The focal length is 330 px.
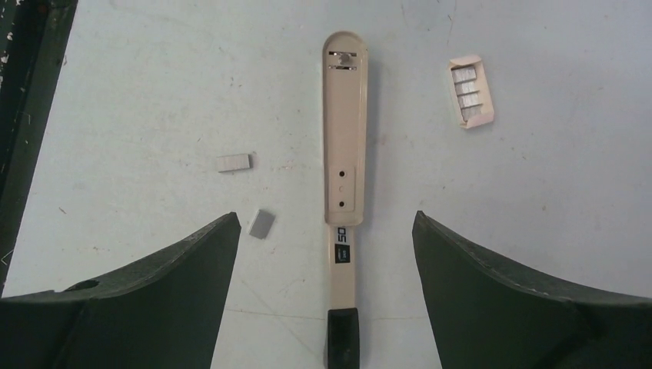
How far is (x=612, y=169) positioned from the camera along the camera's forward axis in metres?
0.354

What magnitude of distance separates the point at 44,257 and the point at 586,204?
0.504m

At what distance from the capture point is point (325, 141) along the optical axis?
270mm

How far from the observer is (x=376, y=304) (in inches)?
12.04

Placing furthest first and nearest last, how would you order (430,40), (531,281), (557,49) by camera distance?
(557,49) → (430,40) → (531,281)

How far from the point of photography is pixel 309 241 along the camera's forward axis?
11.56 inches

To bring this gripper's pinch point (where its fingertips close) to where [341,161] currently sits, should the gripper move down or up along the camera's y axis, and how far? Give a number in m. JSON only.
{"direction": "up", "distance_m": 0.036}

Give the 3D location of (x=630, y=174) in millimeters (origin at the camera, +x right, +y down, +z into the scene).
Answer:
(330, -11, 359)

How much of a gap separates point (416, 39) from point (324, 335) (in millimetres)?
286

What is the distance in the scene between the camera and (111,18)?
261 millimetres

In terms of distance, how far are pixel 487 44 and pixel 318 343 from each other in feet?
1.069

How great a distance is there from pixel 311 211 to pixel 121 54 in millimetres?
200

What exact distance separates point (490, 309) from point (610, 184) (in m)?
0.383

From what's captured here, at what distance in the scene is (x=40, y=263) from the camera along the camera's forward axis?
0.255 m

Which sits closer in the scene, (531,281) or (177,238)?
(531,281)

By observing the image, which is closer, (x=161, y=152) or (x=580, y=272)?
(x=161, y=152)

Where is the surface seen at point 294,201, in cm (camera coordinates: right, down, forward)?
(-3.0, 1.4, 29.1)

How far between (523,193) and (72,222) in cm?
40.7

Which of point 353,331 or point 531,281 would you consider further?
point 353,331

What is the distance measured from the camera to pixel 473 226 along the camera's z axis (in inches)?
12.74

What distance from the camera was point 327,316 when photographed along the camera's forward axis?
29.7cm

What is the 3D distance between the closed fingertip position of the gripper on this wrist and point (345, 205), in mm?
128

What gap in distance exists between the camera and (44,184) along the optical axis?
10.02 inches

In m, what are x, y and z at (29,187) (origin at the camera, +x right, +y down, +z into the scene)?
(-0.232, 0.003, 0.254)

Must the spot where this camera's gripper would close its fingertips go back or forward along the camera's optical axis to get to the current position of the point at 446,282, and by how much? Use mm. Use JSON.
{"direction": "back", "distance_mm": 41}

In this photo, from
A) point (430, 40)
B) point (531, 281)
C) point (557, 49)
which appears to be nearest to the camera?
point (531, 281)

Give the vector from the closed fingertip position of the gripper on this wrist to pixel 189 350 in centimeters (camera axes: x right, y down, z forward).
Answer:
(-3.9, 3.1, -5.4)
